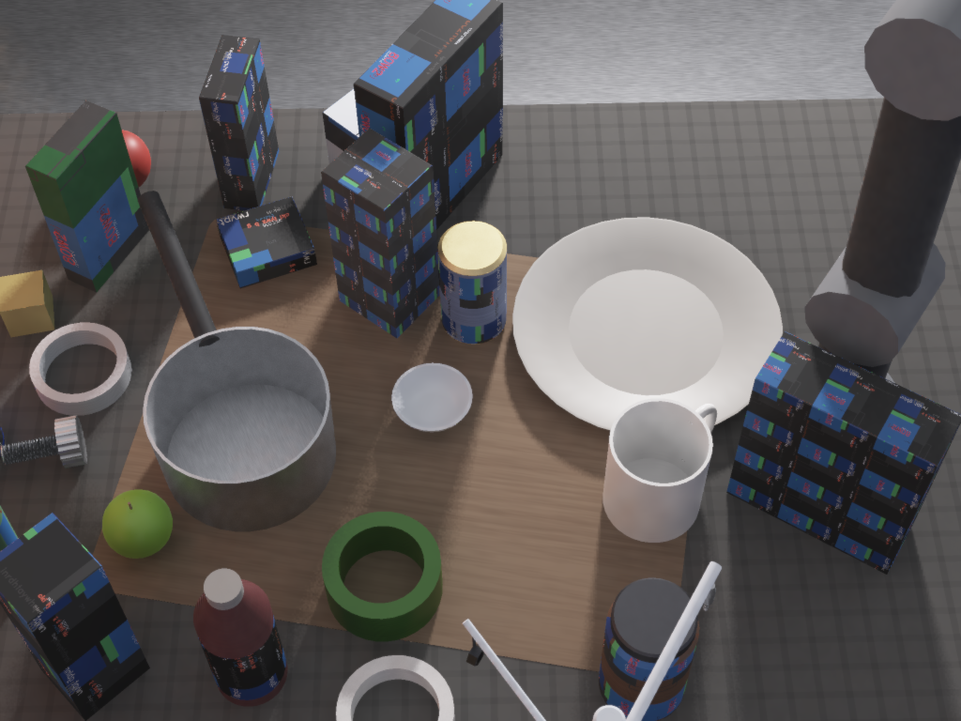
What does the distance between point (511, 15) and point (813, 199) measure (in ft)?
4.294

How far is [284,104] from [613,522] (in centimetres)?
149.8

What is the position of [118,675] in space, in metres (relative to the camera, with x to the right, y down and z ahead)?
(-0.312, 0.271, 1.327)

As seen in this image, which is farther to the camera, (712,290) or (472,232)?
(712,290)

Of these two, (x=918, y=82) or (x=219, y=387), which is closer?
(x=918, y=82)

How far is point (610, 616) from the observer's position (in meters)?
1.251

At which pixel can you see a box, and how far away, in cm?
(239, 122), 153.8 cm

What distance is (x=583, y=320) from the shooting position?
1565mm

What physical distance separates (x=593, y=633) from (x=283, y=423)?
365mm

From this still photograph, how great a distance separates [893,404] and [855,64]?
1.626m

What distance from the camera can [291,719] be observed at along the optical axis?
133.5 cm

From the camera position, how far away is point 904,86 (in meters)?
1.089

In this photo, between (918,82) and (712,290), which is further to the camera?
(712,290)

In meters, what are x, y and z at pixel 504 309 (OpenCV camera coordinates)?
(0.024, -0.051, 1.535)

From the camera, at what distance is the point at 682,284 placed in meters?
1.589

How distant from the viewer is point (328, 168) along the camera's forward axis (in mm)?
1421

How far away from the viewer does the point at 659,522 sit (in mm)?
1394

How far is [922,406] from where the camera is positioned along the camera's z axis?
1277mm
